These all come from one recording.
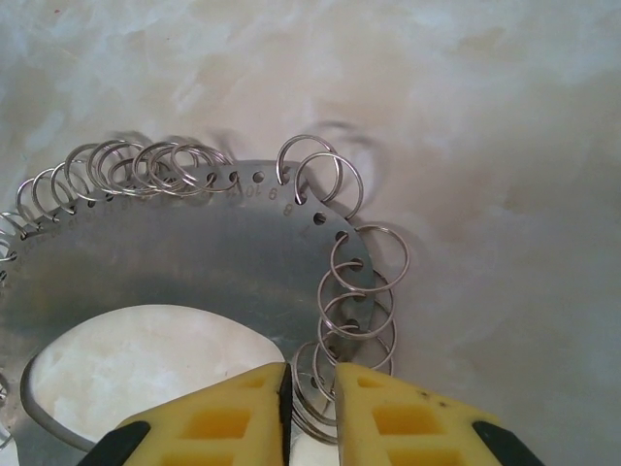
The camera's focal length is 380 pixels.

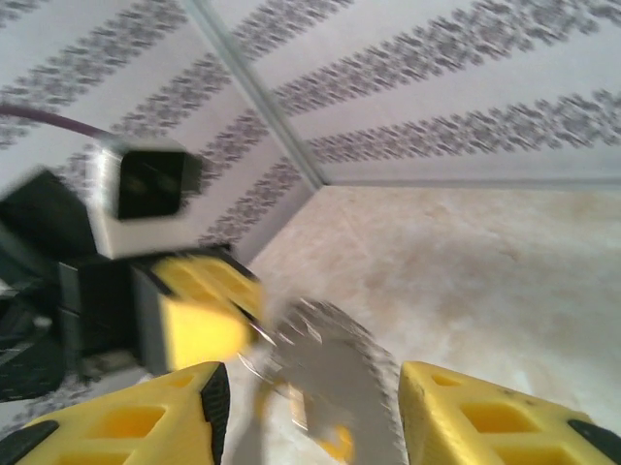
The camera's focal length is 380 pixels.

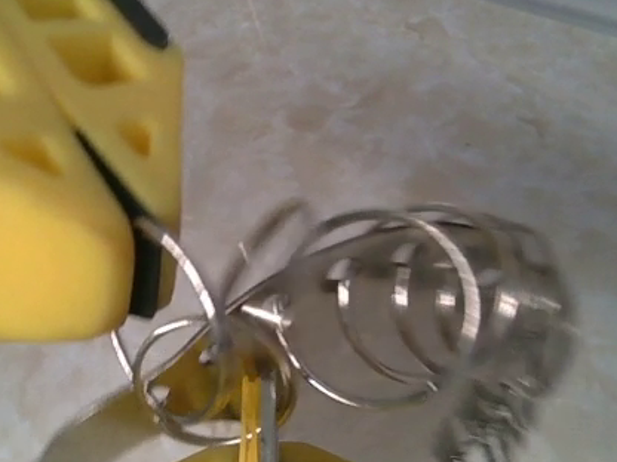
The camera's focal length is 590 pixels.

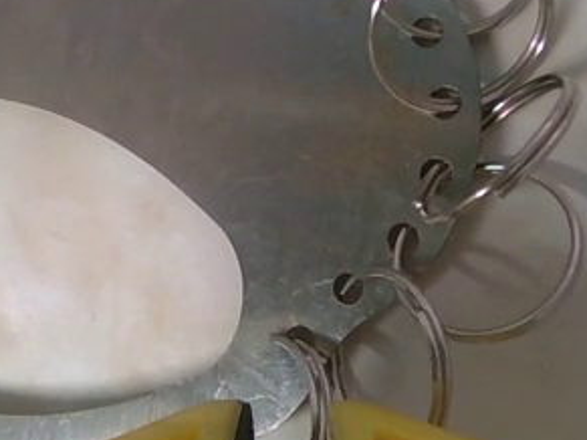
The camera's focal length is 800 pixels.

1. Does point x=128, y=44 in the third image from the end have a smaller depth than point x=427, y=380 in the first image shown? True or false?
false
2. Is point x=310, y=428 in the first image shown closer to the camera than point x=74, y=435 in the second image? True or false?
false
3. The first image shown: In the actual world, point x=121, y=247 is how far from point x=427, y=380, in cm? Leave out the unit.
12.0
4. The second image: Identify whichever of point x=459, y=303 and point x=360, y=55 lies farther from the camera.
point x=360, y=55
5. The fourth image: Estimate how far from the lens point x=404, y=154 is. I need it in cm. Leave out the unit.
10.1
